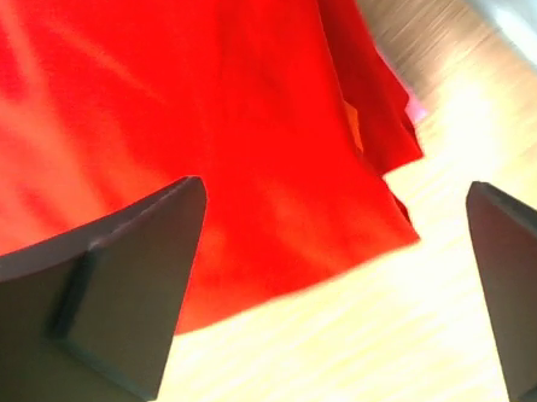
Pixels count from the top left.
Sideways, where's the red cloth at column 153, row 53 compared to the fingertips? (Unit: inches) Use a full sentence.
Centering the tool tip on the red cloth at column 153, row 53 calls for a sideways translation of 3.4 in left.
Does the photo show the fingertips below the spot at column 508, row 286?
No.
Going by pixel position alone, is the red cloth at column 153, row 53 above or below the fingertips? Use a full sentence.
In the frame, the red cloth at column 153, row 53 is above the fingertips.
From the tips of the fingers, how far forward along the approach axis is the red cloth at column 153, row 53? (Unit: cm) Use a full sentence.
Along the gripper's pointing direction, the red cloth at column 153, row 53 lies ahead of the fingertips by 9.3 cm.
